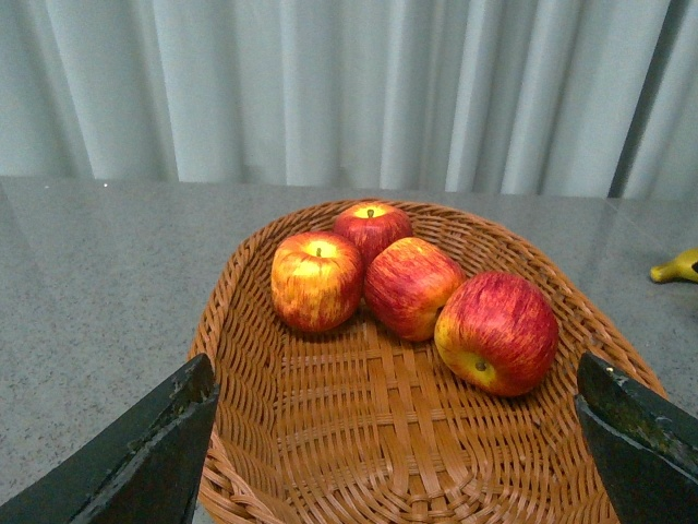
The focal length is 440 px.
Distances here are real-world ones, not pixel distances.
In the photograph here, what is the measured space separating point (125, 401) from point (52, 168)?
0.564 metres

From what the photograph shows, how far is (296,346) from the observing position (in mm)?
314

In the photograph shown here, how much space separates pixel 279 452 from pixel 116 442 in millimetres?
180

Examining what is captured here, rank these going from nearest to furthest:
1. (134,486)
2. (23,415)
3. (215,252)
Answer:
(134,486), (23,415), (215,252)

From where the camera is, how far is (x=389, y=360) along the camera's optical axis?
30.3 centimetres

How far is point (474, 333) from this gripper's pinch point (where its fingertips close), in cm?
15.3

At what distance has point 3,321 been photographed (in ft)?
1.170

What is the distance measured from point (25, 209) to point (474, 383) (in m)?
0.596

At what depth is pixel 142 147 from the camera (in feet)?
2.197

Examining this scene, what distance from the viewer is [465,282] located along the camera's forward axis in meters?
0.269

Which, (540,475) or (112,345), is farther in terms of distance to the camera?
(112,345)

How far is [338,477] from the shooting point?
223mm

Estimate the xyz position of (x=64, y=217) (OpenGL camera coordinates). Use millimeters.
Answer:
(-354, 63, -538)

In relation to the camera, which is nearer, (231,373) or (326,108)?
(231,373)

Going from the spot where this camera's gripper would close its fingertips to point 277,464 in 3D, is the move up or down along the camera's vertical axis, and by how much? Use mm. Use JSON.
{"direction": "down", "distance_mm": 81}

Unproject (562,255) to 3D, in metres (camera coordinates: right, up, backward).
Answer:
(0.236, 0.014, -0.479)

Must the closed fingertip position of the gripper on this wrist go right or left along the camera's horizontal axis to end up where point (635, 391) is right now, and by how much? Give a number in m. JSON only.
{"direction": "right", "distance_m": 0.046}

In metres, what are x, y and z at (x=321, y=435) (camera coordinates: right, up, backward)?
(-0.016, -0.095, -0.247)

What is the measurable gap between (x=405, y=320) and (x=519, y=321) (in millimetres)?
80

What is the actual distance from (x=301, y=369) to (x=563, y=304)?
0.586 feet

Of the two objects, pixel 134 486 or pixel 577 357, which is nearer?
pixel 134 486

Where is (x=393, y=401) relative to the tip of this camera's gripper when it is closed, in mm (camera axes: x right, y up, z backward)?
(19, -61, -169)

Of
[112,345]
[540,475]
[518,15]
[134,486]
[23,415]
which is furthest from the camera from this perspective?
[518,15]

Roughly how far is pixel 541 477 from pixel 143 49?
2.249 ft

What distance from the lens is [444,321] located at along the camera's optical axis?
26.1 cm

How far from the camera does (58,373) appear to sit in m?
0.305

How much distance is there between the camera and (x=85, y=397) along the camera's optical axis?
11.27 inches
